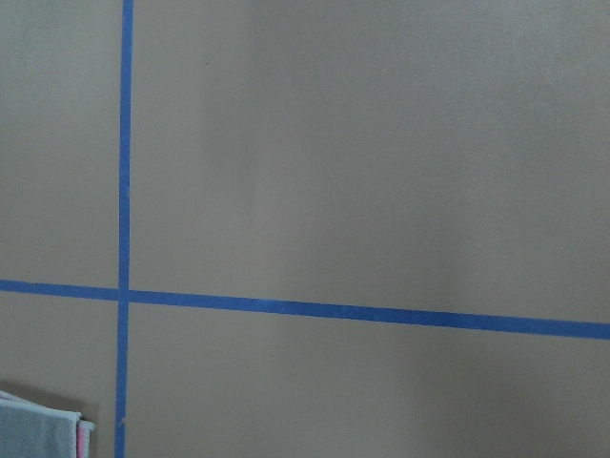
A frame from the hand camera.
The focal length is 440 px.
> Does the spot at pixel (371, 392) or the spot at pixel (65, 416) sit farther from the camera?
The more distant is the spot at pixel (65, 416).
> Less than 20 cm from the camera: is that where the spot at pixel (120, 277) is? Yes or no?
no
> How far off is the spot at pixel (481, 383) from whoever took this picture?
Somewhere near 29.3 cm.
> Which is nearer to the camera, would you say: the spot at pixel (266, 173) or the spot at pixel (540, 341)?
The spot at pixel (540, 341) is the nearer one.
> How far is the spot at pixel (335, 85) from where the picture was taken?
The spot at pixel (335, 85) sits about 32.0 cm away.
